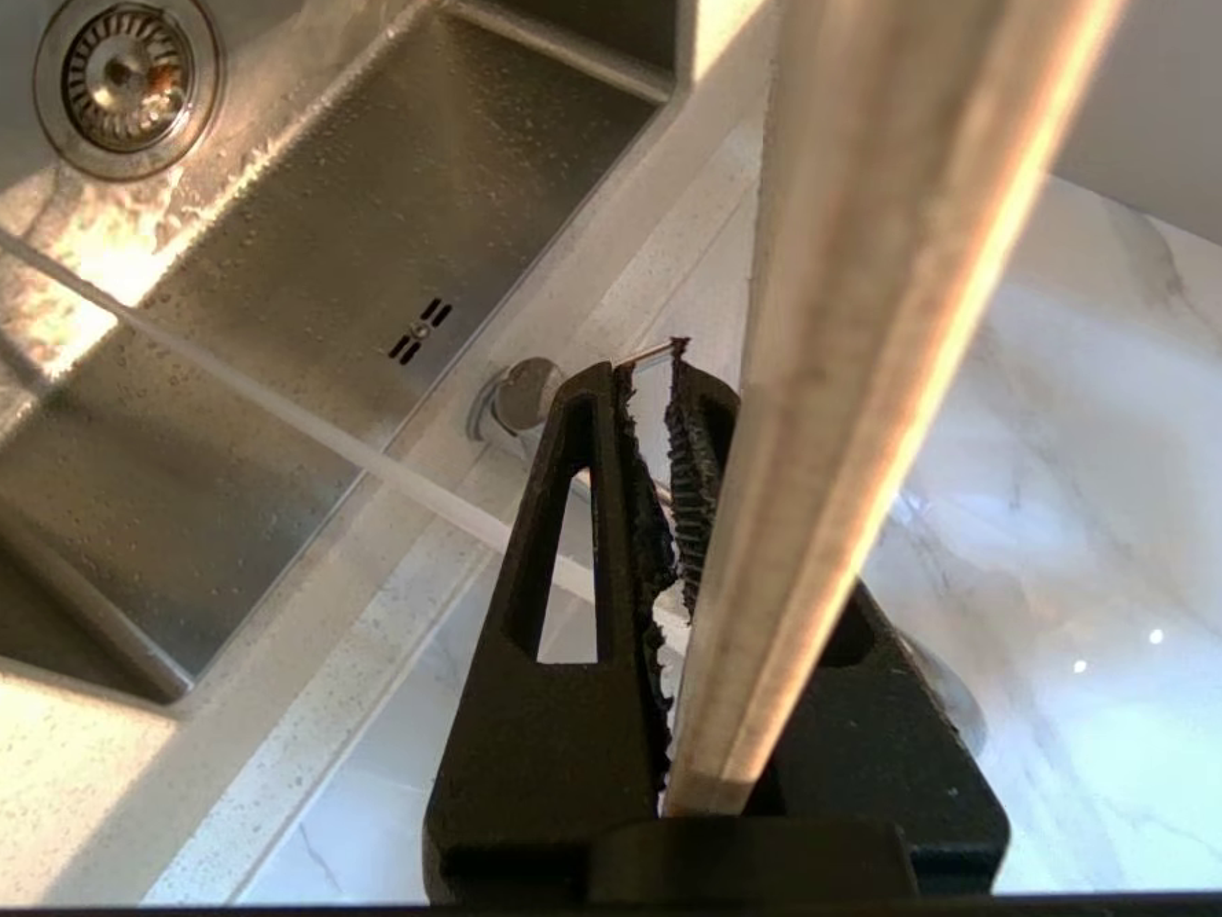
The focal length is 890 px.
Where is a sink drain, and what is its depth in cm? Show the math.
Pixel: (128, 76)
Opposite edges: (35, 76), (219, 76)
Span in the image = 219 − 35 = 184 px
Real span ≈ 10.6 cm
Distance from the camera = focal length × real span / span in the image = 890 × 10.6 / 184 = 51.3 cm
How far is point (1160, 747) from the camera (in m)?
0.511
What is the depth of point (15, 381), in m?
0.516
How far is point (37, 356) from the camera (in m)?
0.521
